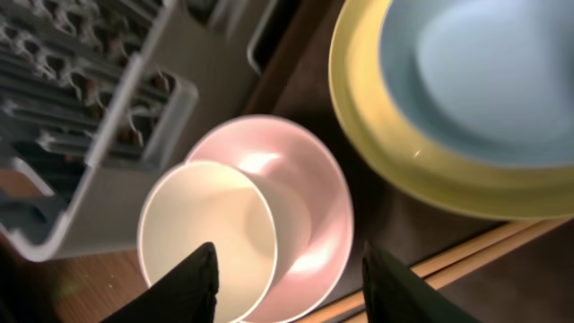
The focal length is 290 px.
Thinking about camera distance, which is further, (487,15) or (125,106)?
(487,15)

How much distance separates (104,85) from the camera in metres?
0.286

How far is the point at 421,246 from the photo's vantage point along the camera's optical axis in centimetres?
17.6

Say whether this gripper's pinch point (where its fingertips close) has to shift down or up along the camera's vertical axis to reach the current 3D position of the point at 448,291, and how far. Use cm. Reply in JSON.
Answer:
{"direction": "down", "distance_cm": 4.2}

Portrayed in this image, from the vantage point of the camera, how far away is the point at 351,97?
7.69 inches

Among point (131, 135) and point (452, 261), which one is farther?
point (131, 135)

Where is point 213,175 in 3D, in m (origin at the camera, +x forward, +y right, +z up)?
(0.152, -0.037, -0.008)

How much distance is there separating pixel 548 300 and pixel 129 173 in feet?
0.792

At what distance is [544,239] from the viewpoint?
0.508 ft

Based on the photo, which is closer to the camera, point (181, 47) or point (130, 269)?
point (181, 47)

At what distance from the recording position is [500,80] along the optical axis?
0.551 feet

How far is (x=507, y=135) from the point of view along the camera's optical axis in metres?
0.163

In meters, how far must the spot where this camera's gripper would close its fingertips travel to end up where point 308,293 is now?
0.081

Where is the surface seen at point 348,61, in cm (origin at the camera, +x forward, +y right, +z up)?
(19.8, 4.4, 6.7)

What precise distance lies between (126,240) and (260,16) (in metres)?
0.177

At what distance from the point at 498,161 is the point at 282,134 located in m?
0.122

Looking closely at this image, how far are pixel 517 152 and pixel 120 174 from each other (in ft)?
0.738

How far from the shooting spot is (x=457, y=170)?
0.561 ft

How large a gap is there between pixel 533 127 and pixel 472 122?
0.029m

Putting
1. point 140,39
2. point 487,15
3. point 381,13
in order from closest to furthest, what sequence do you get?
point 487,15 → point 381,13 → point 140,39

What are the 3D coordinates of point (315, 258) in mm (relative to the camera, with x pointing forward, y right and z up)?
(185, 20, -63)

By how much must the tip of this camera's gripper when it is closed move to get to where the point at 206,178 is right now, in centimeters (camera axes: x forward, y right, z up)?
(5.8, -4.1, 2.5)

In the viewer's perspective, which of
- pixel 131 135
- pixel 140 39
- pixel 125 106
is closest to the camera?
pixel 125 106

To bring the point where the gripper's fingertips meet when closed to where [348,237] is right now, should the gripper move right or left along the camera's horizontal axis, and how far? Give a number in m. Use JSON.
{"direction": "right", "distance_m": 0.034}

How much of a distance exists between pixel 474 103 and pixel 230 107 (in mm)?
158

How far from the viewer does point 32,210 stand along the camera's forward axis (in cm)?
20.3

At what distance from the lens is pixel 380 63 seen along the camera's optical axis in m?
0.152
